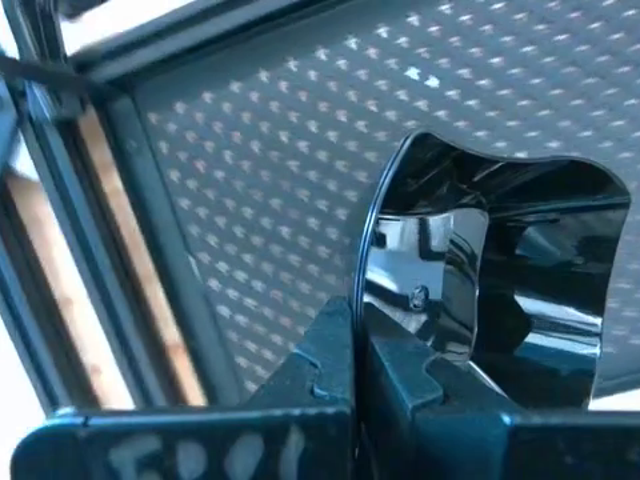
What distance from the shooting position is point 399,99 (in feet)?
0.709

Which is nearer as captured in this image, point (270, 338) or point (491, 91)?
point (491, 91)

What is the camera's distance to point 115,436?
0.035 m

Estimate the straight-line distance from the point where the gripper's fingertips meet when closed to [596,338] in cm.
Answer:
8.9

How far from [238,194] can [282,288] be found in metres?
0.056

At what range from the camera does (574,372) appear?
0.140 m

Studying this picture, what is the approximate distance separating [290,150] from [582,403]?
16.6 cm

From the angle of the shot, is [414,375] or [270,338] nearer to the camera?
[414,375]

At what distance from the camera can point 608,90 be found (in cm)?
20.5

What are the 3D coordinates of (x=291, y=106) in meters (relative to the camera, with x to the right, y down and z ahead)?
(-0.015, -0.069, 0.222)

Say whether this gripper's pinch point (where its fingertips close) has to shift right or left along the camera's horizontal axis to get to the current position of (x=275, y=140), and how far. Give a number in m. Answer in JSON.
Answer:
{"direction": "left", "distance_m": 0.033}

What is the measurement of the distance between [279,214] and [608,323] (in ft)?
0.593

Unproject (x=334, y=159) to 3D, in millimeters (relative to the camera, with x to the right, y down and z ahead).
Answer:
(7, -42, 224)

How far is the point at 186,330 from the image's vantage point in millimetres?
243

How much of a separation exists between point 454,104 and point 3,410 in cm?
31.1

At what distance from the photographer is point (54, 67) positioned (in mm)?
200

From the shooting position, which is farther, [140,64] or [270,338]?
[270,338]

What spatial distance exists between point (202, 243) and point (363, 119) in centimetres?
10.9

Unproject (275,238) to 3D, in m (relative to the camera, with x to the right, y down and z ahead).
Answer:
(-0.024, -0.001, 0.233)

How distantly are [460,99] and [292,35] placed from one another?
0.090 metres

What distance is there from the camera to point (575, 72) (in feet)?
0.675

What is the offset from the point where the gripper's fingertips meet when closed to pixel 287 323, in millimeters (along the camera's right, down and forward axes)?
(-28, 26, 130)

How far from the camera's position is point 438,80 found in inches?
8.41

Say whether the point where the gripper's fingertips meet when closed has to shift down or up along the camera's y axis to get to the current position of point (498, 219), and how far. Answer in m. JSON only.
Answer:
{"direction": "up", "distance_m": 0.027}

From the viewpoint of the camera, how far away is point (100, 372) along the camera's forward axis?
244 mm
